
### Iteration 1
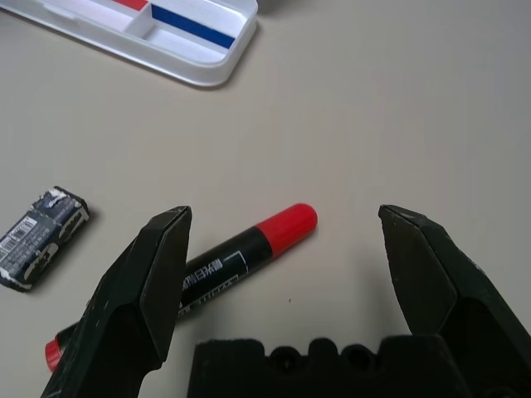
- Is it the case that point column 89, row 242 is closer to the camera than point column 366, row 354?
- Nope.

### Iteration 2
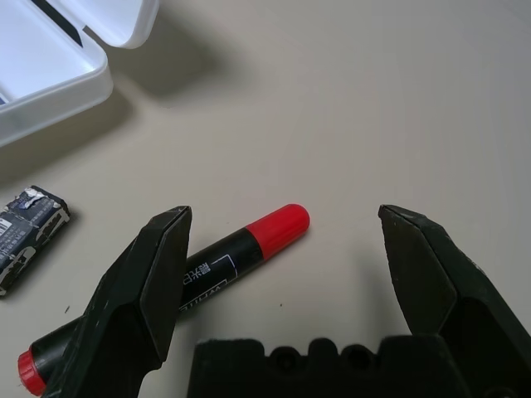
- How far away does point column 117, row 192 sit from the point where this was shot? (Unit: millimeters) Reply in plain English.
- About 156 millimeters from the camera.

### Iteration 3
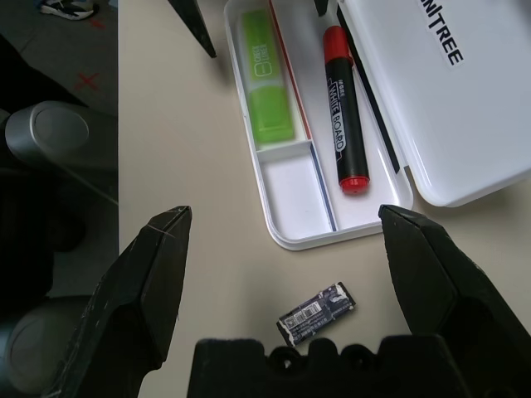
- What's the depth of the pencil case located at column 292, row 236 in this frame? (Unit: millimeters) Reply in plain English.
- Close to 203 millimeters.
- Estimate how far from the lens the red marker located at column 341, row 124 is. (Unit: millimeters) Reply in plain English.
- Somewhere near 205 millimeters.
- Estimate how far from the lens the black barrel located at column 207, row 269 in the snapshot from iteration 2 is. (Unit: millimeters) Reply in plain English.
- Looks like 133 millimeters.
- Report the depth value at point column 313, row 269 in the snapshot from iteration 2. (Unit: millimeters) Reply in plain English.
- 159 millimeters, roughly.
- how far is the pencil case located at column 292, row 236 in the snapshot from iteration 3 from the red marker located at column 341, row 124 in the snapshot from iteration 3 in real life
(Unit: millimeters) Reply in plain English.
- 77 millimeters
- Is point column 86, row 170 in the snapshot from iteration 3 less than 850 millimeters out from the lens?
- Yep.
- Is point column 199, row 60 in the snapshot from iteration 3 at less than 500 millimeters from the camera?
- Yep.
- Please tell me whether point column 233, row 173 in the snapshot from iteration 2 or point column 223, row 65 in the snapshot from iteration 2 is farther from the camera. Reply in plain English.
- Point column 223, row 65 in the snapshot from iteration 2 is more distant.
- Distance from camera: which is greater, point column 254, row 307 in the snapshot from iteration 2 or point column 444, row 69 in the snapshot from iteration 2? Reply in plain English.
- Point column 444, row 69 in the snapshot from iteration 2 is further away.
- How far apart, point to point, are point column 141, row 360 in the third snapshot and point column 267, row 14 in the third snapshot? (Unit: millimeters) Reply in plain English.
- Approximately 244 millimeters.
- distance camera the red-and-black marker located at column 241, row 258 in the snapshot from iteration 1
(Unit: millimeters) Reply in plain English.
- About 144 millimeters.
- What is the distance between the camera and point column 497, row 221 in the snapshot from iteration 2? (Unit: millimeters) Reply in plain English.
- Close to 195 millimeters.
